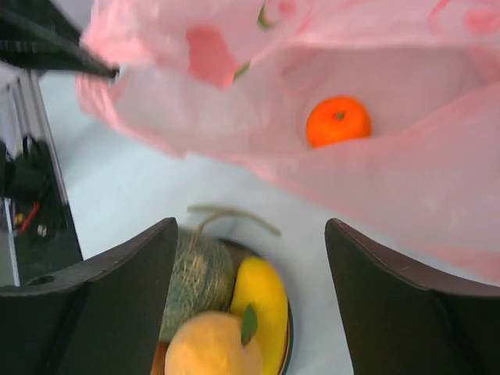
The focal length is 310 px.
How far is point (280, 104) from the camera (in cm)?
42.5
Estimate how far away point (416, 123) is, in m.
0.336
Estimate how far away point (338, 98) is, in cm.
35.2
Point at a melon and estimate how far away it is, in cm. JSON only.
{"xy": [204, 273], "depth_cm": 27.4}
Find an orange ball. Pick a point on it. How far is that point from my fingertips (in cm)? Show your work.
Where the fingertips would meet: pixel (251, 223), depth ≈ 14.9 cm
Orange ball: pixel (339, 119), depth ≈ 34.2 cm
Forward = object depth - fingertip depth = 34.2 - 14.9 = 19.3 cm
Right of the fingertips ≈ 9.7 cm
Down from the fingertips ≈ -9.5 cm
Distance = sqrt(forward^2 + right^2 + down^2) = sqrt(19.3^2 + 9.7^2 + (-9.5)^2) = 23.6 cm
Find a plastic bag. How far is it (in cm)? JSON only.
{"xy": [223, 80], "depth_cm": 26.8}
